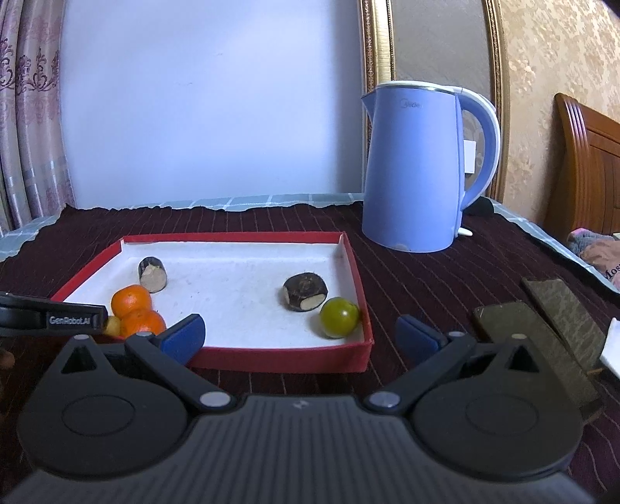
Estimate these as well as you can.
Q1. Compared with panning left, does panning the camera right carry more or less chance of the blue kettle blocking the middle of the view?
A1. More

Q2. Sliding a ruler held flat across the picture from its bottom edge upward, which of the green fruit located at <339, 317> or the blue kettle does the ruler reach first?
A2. The green fruit

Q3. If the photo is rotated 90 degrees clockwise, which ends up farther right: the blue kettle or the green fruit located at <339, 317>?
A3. The blue kettle

